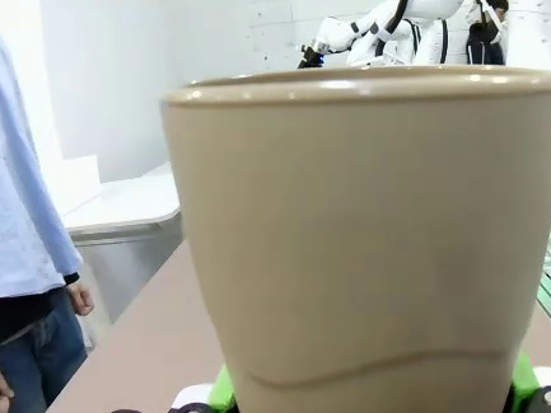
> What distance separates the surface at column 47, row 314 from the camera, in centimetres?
77.3 centimetres.
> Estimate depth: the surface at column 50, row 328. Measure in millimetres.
835 millimetres.
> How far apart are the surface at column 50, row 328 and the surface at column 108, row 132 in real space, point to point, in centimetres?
176.8 centimetres.
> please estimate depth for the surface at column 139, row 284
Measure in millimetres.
2437 millimetres.
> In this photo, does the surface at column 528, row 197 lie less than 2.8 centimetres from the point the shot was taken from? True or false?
False.
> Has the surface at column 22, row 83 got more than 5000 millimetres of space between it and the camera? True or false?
False.
